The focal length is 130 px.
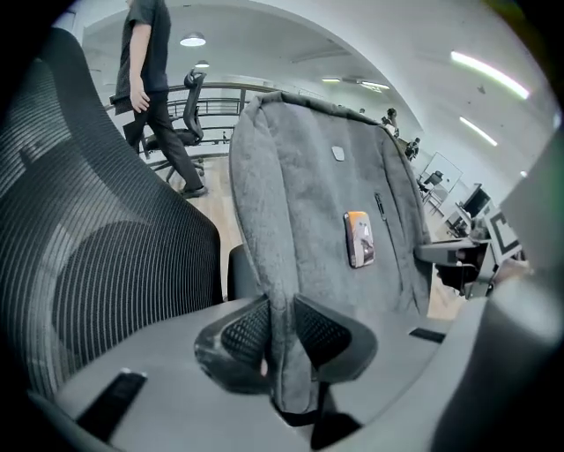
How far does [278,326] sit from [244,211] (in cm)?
10.0

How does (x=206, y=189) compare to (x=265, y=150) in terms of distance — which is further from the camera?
(x=206, y=189)

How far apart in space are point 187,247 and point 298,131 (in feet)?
0.676

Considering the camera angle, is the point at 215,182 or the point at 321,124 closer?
the point at 321,124

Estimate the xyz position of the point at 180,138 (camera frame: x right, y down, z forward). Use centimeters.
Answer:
(-97.2, -85.5, 94.0)

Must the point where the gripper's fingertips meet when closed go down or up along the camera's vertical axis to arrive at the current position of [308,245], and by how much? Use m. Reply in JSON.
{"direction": "up", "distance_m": 0.035}

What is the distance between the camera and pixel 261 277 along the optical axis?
0.336 feet

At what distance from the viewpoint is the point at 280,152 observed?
135 mm

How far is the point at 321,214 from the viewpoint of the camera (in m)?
0.138

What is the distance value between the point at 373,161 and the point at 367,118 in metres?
0.099

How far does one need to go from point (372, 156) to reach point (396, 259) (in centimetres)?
16.6

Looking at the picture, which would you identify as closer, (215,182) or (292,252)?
(292,252)

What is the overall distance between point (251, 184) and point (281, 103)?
0.137 meters

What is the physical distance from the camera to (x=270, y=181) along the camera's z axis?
0.383ft

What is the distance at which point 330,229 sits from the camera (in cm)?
13.8

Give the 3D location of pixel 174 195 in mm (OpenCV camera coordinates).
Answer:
(-152, -45, 157)

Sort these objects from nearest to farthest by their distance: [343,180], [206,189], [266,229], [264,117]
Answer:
[266,229], [264,117], [343,180], [206,189]

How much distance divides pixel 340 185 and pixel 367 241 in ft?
0.252

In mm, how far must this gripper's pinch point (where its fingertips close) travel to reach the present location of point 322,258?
45

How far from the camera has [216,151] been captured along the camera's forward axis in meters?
1.670

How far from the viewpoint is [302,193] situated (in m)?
0.135

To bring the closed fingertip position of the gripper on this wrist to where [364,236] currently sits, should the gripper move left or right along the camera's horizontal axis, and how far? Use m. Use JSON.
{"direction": "right", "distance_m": 0.094}

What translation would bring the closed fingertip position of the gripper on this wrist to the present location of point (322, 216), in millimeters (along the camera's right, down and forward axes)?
(36, -65, 28)

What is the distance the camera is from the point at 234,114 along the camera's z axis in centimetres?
148.7

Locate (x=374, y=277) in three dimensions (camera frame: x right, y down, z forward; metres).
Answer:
(0.121, 0.065, 0.145)

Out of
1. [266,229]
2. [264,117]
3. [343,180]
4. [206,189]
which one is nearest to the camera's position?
[266,229]

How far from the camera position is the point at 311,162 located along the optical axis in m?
0.143
